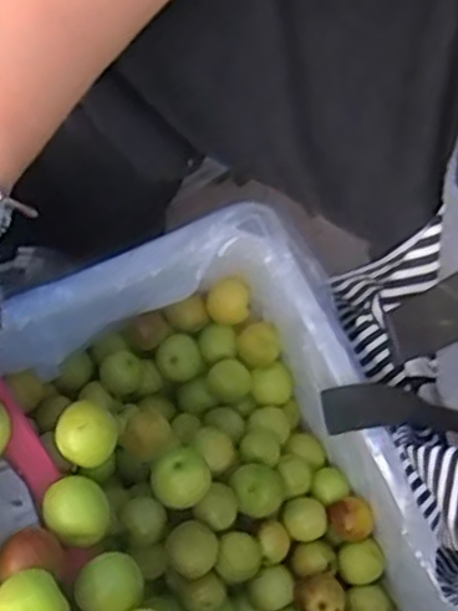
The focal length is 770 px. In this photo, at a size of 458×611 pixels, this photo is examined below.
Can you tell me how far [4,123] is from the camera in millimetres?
296

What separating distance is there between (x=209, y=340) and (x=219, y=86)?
9.12 inches

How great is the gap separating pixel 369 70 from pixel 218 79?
74 mm

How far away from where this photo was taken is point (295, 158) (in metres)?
0.445

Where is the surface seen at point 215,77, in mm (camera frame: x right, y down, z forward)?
(-8, -111, 411)

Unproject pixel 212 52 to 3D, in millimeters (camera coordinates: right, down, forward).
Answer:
(-10, -119, 400)

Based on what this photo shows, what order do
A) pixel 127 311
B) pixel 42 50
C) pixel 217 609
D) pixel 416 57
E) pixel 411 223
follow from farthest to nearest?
1. pixel 127 311
2. pixel 217 609
3. pixel 411 223
4. pixel 416 57
5. pixel 42 50

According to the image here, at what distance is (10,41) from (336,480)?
1.296 ft

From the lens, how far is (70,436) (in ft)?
1.185

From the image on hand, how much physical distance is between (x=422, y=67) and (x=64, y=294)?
10.16 inches

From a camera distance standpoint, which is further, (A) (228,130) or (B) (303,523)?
(B) (303,523)

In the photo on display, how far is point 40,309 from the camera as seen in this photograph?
1.707 feet

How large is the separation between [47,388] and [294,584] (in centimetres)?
23.5

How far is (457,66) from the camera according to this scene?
1.376 ft

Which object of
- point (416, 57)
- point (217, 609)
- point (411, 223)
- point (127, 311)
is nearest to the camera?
point (416, 57)

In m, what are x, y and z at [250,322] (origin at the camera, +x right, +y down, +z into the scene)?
(0.016, 0.015, 0.601)

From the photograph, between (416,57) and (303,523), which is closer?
(416,57)

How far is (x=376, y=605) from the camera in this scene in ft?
1.800

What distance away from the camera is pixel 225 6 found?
38.6 cm

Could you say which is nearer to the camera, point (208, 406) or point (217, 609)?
point (217, 609)

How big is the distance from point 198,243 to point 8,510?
0.837 ft

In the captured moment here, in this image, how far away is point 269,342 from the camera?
587mm

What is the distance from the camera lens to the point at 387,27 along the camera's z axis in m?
0.407
